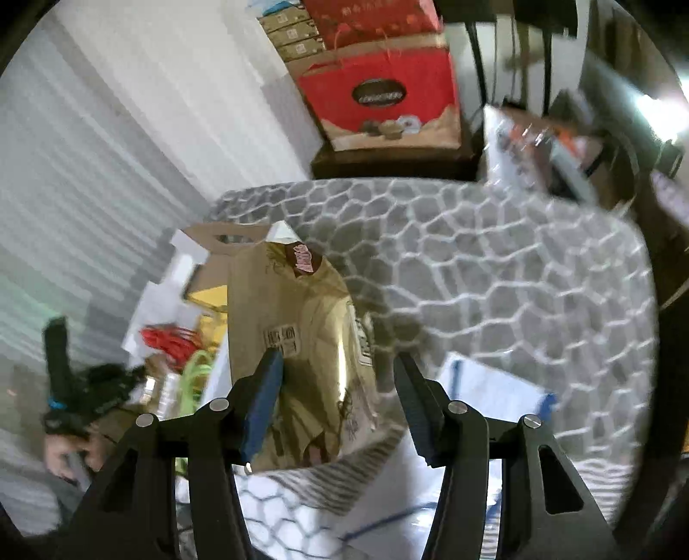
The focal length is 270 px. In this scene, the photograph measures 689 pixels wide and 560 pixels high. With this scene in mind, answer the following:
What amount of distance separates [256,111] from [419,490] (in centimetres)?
62.1

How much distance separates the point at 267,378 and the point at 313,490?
0.143 metres

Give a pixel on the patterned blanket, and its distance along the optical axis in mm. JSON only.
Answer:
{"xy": [495, 267], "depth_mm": 196}

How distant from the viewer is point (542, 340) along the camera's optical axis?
157 millimetres

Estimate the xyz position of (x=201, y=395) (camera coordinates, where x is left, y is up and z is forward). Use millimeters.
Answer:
(129, -103, 212)

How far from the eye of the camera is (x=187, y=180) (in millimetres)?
393

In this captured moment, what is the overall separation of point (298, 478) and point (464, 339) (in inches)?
6.74

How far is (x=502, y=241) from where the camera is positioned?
0.202 meters

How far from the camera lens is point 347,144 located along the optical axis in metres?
0.609

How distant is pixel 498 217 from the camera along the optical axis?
213 millimetres

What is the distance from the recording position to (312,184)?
31.8cm

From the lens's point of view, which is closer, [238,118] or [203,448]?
[203,448]

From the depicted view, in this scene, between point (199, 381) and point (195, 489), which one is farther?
point (199, 381)

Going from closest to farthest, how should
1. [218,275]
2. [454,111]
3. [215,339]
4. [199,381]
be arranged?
[199,381]
[215,339]
[218,275]
[454,111]

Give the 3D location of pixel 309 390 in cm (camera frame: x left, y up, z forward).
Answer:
(1.3, -4.5, 10.9)

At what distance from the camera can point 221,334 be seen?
0.843 feet

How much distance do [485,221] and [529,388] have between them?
152mm

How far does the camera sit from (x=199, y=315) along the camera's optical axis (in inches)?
11.18
